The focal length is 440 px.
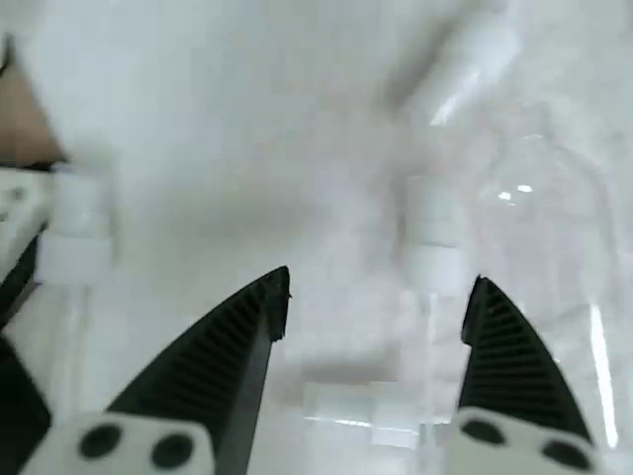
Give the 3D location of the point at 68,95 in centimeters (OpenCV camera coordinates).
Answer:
(-9.5, -5.3, 16.7)

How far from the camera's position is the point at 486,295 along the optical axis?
0.119m

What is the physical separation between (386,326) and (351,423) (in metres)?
0.042

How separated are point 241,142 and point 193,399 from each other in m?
0.111

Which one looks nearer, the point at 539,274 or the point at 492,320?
the point at 492,320

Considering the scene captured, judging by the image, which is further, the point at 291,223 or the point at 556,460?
the point at 291,223

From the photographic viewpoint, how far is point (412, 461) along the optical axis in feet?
0.602

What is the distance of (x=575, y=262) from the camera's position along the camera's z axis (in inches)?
7.28

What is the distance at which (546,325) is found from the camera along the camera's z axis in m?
0.186

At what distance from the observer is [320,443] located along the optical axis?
0.599ft

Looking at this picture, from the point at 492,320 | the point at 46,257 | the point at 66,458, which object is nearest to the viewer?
the point at 66,458

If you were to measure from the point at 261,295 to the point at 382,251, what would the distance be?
0.069 m

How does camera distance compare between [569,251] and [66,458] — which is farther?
[569,251]

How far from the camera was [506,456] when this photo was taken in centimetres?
7.1

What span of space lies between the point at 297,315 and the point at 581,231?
12.2 centimetres

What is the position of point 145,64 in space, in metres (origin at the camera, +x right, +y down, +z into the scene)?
(-0.067, -0.065, 0.169)

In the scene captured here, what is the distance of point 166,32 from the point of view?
0.554 ft

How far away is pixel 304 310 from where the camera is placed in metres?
0.179

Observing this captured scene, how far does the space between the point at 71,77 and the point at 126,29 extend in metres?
0.027

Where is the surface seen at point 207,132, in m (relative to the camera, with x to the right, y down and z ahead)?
(-0.045, -0.041, 0.172)

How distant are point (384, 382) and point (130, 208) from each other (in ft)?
0.400

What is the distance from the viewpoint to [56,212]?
162mm

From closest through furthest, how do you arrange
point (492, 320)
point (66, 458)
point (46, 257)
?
point (66, 458) → point (492, 320) → point (46, 257)
